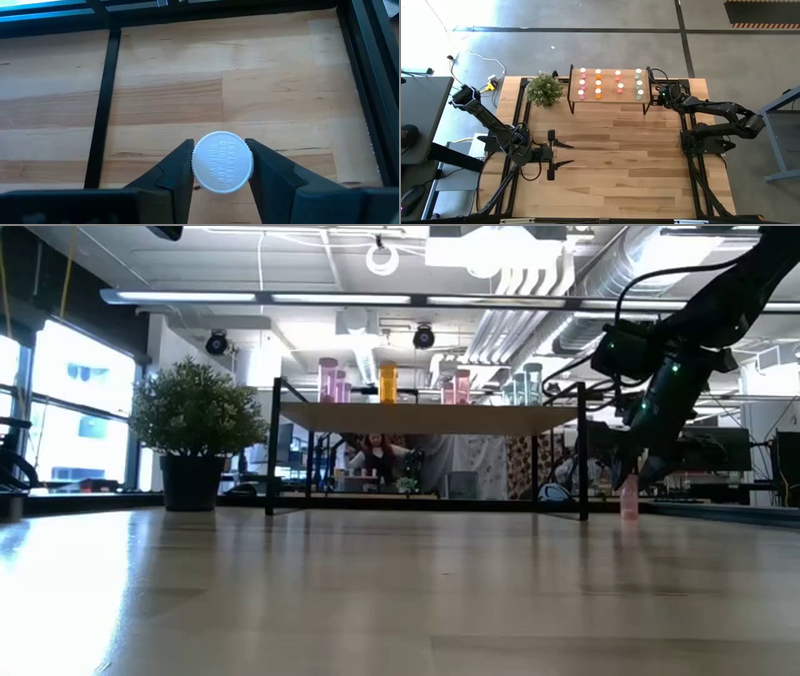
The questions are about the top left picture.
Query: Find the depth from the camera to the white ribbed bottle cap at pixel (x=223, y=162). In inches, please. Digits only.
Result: 3.3
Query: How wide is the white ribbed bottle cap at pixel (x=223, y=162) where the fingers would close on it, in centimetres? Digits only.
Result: 2.6
